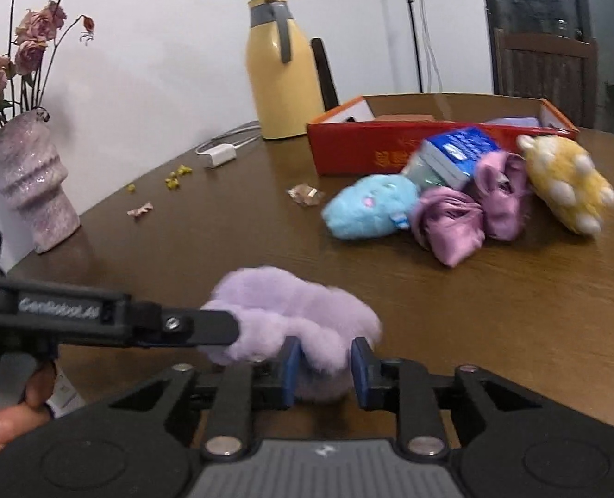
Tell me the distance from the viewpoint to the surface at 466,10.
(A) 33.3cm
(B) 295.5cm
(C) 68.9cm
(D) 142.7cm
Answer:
D
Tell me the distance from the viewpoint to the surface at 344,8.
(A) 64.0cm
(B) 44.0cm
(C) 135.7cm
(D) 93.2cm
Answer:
C
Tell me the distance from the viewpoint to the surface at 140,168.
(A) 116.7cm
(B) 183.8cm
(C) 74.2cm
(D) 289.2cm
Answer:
C
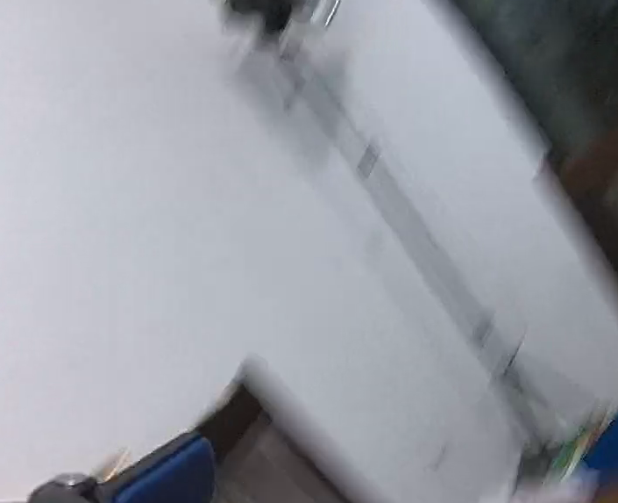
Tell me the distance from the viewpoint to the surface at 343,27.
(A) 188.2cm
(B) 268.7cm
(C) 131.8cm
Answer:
A
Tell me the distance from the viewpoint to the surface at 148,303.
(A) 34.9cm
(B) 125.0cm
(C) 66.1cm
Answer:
B
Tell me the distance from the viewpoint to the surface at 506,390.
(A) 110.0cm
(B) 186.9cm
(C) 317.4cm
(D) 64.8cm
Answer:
B
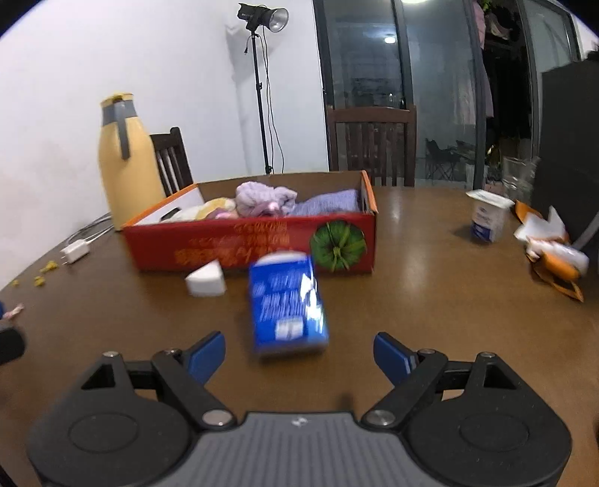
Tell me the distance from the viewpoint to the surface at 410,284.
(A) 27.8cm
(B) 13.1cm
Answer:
A
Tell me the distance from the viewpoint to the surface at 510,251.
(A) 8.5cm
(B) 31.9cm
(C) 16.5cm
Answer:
B
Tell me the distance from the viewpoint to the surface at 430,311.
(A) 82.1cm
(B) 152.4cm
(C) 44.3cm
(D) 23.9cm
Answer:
D
